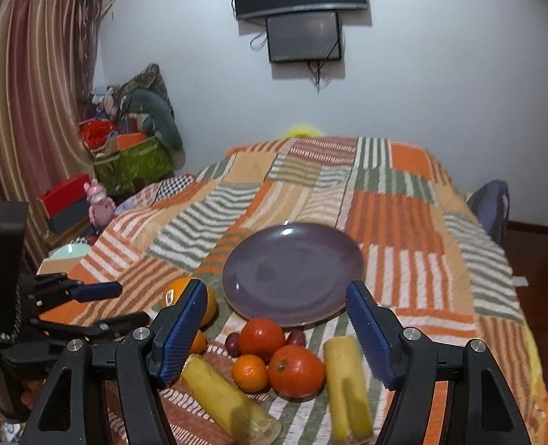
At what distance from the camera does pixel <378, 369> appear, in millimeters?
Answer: 67 millimeters
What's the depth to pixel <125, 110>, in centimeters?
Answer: 137.6 centimeters
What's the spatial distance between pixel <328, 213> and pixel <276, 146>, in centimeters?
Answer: 32.0 centimeters
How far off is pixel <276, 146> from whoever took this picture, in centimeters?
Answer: 68.0 centimeters
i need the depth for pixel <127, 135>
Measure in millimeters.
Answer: 1304 millimeters
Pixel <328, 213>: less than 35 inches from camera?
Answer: yes
